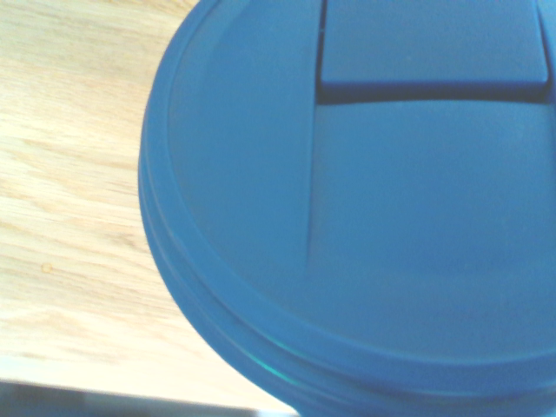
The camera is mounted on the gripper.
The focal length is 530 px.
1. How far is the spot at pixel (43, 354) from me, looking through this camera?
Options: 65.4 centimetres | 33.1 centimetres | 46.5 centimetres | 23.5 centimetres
33.1 centimetres
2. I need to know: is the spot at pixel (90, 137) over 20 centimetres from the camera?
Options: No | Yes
Yes
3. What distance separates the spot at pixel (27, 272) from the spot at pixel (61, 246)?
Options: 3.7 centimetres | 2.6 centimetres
2.6 centimetres
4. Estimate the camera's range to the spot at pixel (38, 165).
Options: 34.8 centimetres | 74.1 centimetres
34.8 centimetres
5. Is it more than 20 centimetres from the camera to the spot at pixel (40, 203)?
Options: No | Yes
Yes
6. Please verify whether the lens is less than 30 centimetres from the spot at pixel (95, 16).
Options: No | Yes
No
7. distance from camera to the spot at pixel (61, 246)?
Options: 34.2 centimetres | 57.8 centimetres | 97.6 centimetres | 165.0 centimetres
34.2 centimetres
